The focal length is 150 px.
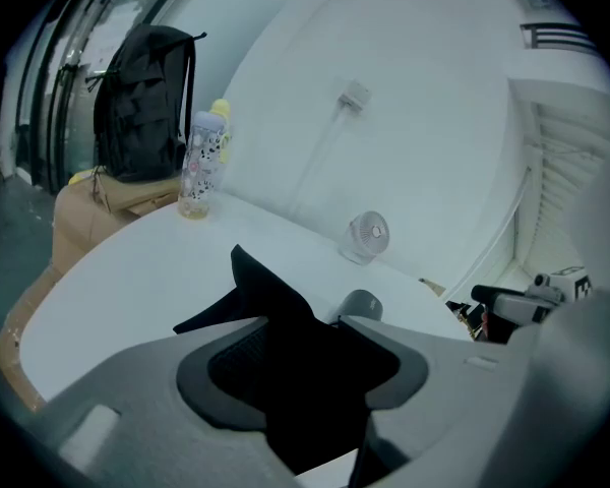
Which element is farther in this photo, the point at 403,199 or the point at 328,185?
the point at 403,199

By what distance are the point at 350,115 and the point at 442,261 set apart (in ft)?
3.87

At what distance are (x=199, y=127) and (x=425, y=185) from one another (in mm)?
848

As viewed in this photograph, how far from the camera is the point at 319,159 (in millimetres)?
495

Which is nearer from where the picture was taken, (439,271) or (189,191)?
(189,191)

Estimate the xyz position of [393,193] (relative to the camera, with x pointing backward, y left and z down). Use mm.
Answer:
(-592, -386, -219)

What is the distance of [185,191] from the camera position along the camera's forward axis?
0.835 ft

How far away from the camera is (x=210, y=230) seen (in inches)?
11.78

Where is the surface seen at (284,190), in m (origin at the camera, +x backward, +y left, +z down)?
(-0.536, 0.076, -0.194)

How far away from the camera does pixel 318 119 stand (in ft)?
1.39

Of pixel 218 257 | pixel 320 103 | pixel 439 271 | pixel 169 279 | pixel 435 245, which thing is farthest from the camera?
pixel 439 271

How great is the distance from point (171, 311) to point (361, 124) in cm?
68.7

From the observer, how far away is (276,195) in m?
0.54

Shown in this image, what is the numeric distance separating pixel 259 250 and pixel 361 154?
49.2cm

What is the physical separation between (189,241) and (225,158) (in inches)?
6.50

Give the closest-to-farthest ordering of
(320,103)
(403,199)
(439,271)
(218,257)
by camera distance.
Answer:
(218,257)
(320,103)
(403,199)
(439,271)

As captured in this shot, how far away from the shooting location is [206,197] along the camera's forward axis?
11.30 inches

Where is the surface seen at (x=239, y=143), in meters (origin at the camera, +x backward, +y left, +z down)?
(-0.423, 0.213, -0.323)

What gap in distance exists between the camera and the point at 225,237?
305mm

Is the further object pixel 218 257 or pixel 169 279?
pixel 218 257

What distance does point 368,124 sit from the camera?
44.1cm

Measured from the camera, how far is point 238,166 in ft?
1.52

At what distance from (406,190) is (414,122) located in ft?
0.96
